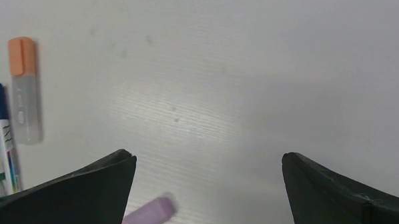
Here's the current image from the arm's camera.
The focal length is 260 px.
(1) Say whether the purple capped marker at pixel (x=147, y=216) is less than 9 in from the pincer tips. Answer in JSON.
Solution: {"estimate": true}
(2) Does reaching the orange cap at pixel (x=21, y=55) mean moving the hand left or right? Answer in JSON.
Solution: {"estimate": "left"}
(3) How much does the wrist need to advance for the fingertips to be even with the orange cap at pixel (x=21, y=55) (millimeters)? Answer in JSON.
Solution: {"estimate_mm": 156}
